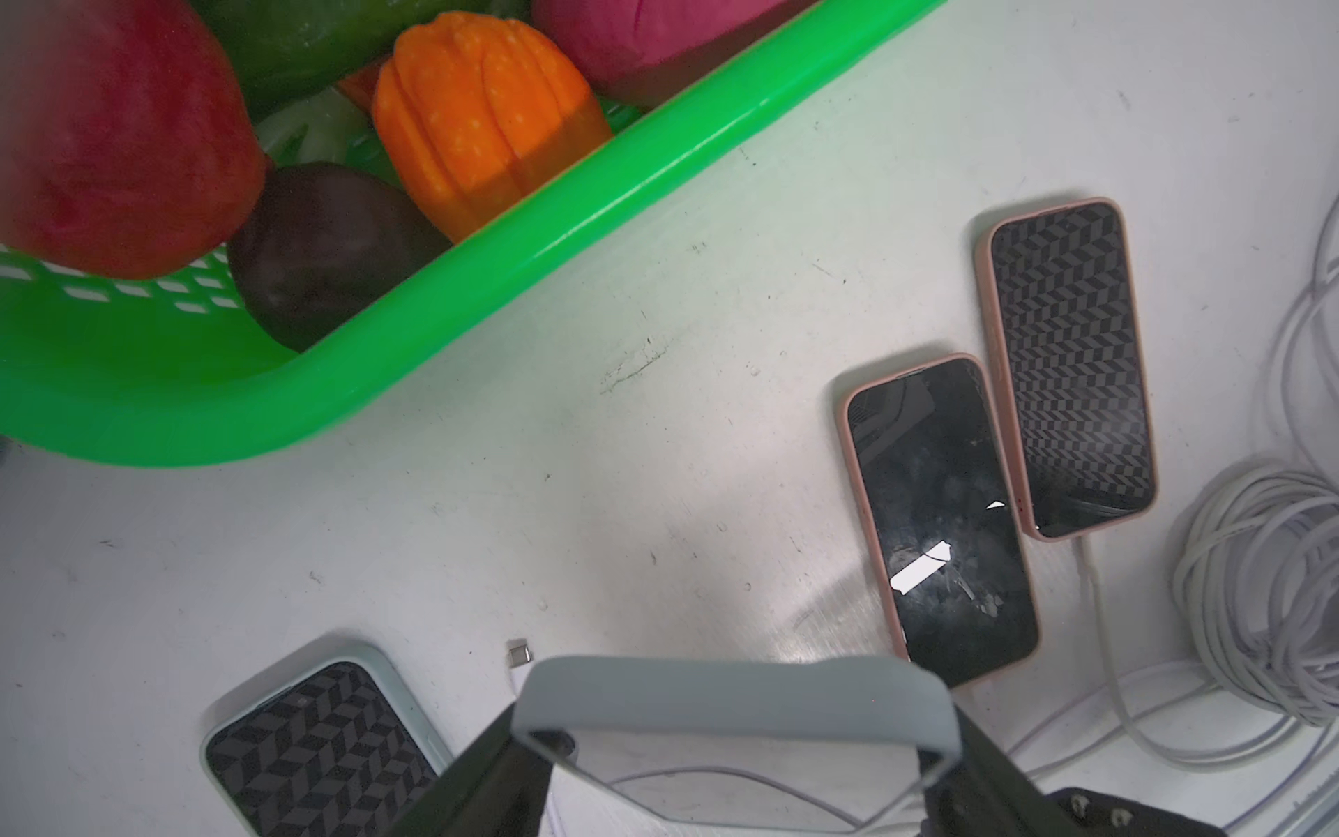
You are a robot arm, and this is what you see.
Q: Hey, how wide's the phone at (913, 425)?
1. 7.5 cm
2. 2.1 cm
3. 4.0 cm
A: 1. 7.5 cm
